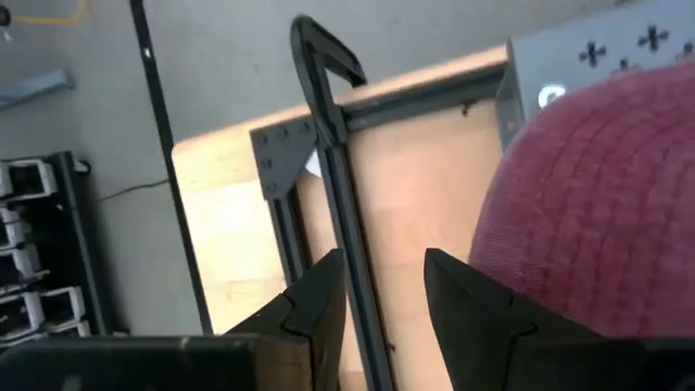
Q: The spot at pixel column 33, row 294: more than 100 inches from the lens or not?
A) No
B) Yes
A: A
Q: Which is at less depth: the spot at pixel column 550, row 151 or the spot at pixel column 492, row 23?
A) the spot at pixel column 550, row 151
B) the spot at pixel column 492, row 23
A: A
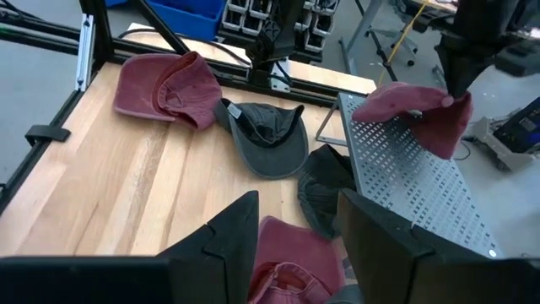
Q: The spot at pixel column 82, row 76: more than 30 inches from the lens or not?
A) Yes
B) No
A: B
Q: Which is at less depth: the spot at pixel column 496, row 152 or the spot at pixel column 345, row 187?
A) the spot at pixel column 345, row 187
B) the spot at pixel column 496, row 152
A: A
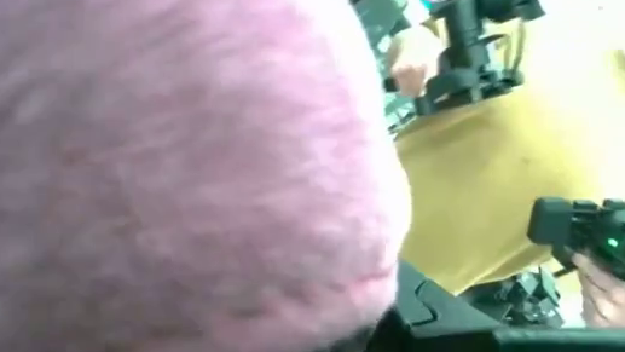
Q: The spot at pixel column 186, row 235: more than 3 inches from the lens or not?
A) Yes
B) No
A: B
